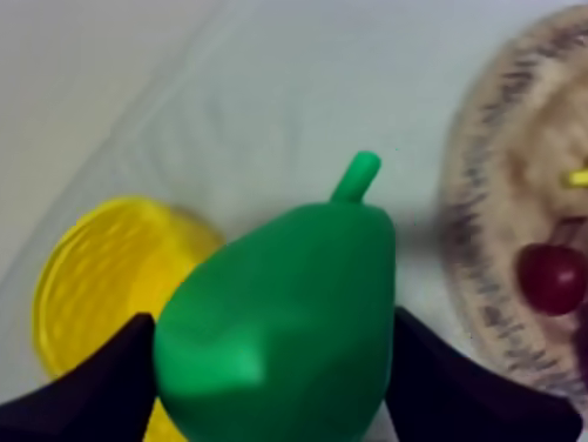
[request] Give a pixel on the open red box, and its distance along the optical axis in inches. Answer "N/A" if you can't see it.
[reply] N/A
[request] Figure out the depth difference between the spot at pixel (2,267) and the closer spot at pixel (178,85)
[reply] ~3.6 inches
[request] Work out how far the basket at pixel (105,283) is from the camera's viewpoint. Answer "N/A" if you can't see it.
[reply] ~16.0 inches
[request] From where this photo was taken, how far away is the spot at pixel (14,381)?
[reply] ~20.5 inches
